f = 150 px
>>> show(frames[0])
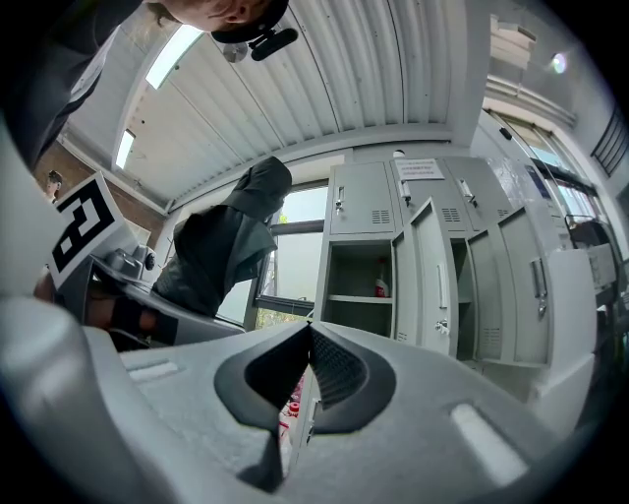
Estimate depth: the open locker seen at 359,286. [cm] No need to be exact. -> 88 cm
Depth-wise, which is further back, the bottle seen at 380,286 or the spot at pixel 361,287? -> the spot at pixel 361,287
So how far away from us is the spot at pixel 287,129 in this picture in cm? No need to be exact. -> 152 cm
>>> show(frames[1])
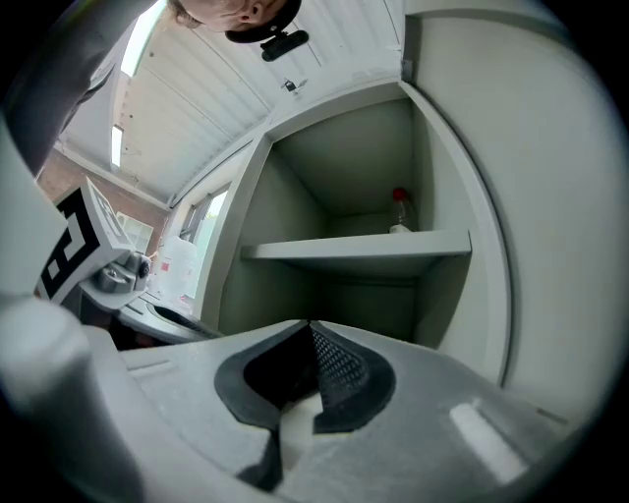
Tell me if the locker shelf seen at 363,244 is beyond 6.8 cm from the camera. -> yes
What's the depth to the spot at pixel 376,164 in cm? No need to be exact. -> 30 cm
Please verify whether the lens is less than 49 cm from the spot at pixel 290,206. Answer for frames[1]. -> yes
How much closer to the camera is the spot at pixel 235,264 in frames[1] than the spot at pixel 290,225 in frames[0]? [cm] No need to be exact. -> 151 cm
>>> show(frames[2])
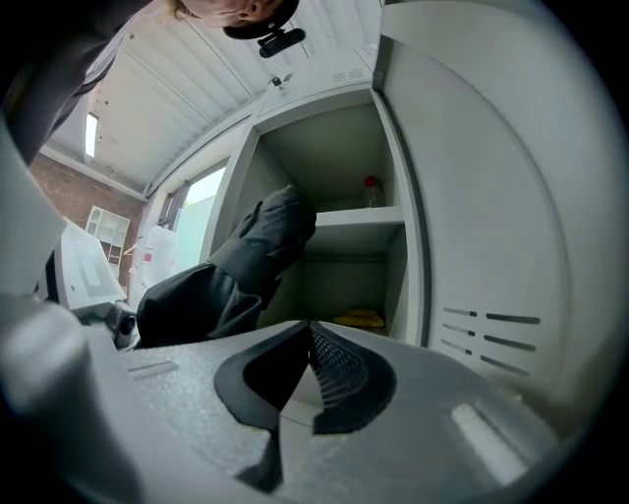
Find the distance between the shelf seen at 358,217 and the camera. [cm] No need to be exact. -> 19 cm
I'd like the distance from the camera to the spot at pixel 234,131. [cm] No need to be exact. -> 134 cm
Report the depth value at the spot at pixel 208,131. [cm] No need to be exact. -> 139 cm
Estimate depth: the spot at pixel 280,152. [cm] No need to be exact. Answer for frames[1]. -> 29 cm
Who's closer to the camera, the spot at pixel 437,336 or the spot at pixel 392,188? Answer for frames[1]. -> the spot at pixel 437,336
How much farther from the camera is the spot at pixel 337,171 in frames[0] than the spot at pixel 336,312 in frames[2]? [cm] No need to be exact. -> 26 cm
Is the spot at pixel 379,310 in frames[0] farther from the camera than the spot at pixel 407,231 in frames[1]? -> yes
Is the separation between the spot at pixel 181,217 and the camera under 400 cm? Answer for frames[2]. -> yes
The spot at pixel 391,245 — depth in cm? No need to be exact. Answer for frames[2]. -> 32 cm
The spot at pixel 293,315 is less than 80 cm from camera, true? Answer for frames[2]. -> yes
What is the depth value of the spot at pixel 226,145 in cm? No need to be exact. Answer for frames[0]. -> 170 cm
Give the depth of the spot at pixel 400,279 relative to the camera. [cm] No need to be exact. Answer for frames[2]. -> 23 cm
